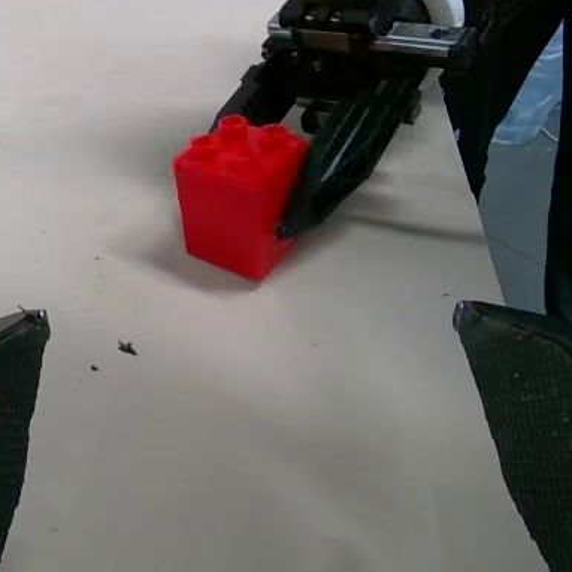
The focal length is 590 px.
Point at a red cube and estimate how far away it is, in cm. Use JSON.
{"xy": [236, 175], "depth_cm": 17.5}
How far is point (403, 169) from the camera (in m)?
0.247
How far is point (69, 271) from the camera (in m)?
0.210
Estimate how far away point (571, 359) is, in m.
0.072
